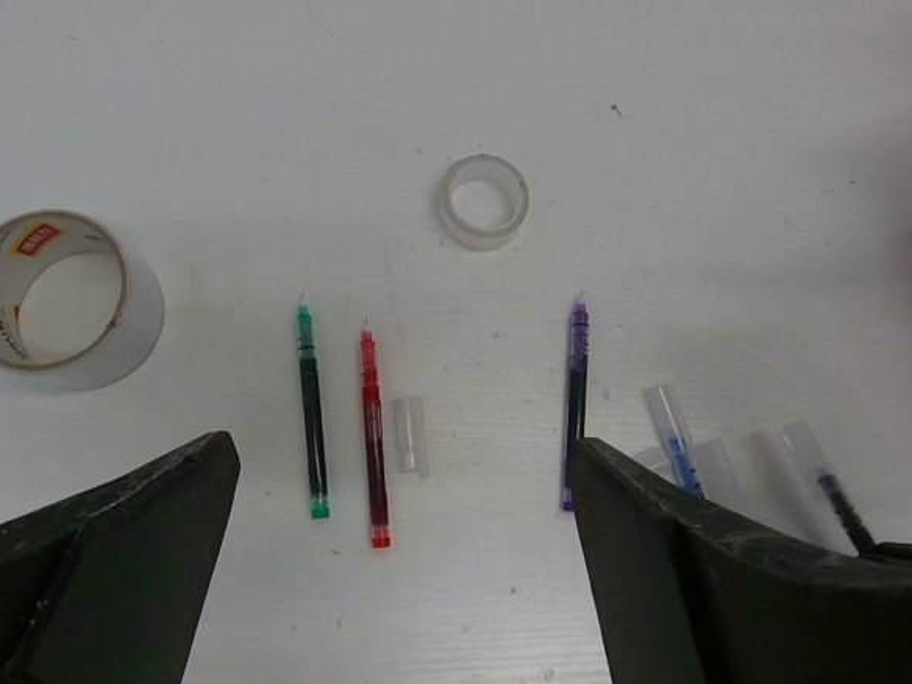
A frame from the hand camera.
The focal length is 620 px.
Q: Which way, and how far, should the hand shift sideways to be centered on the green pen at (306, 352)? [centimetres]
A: 5.8 to the left
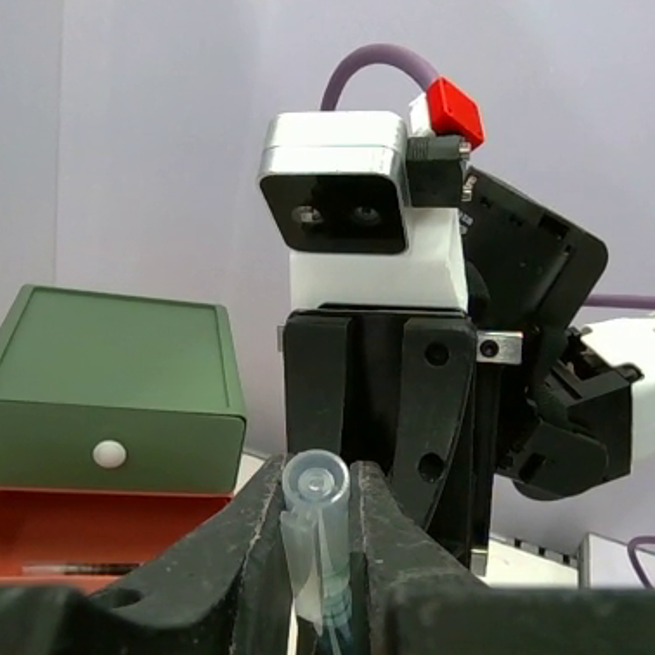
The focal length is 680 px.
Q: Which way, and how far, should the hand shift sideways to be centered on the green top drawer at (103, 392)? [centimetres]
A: 16.5 to the left
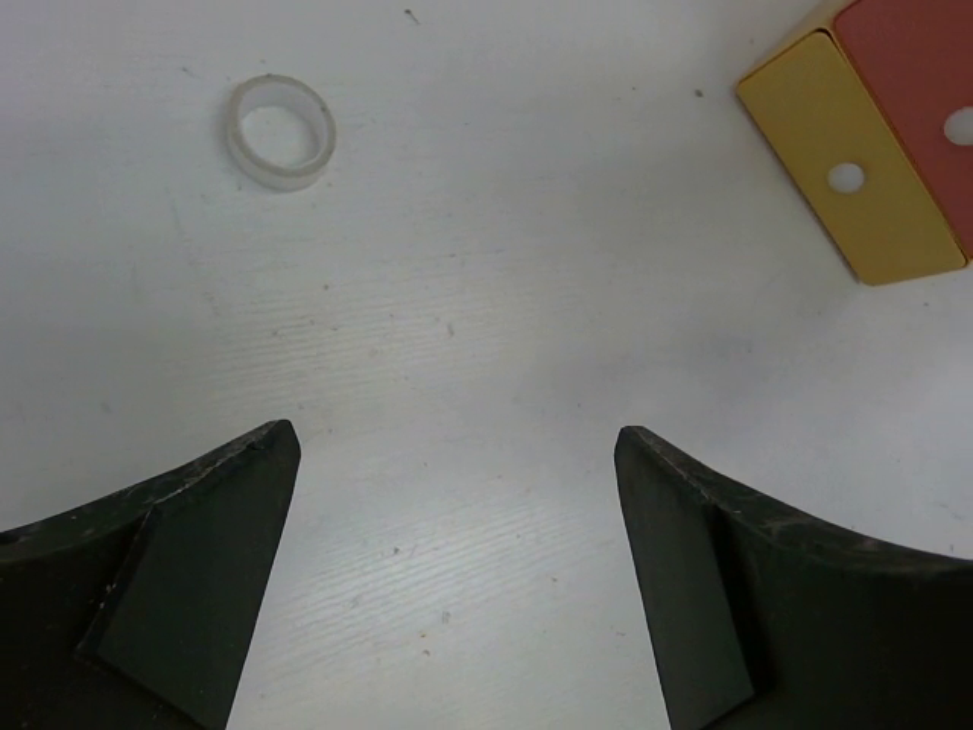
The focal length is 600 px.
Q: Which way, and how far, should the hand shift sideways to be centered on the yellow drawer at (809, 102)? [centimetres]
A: 22.1 to the right
